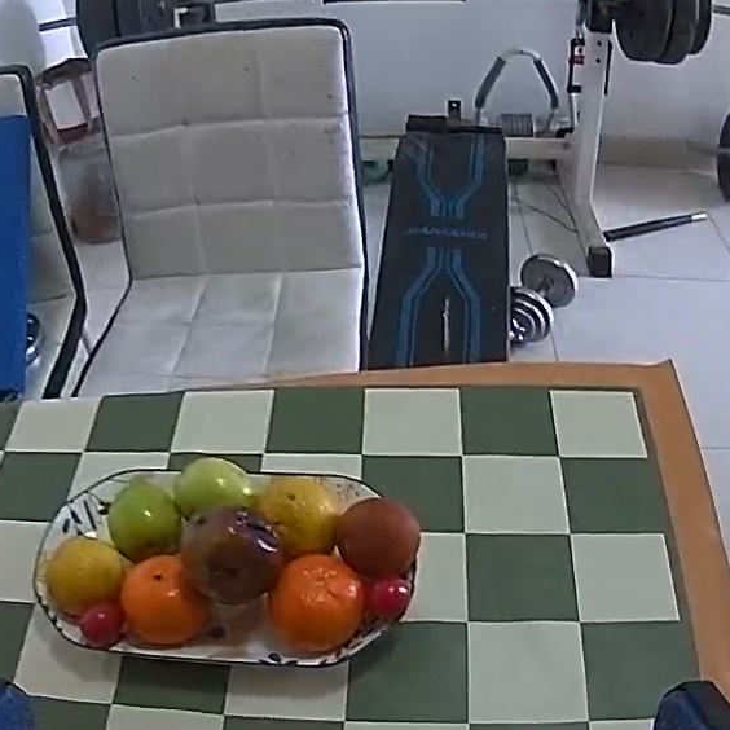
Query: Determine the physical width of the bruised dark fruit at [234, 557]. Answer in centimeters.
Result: About 6.1 centimeters
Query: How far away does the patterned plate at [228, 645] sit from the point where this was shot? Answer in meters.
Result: About 0.533 meters
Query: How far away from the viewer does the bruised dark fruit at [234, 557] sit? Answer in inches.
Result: About 19.3 inches
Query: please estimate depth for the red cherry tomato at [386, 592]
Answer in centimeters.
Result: About 51.2 centimeters
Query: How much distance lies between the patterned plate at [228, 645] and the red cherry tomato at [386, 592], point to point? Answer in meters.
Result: About 0.116 meters
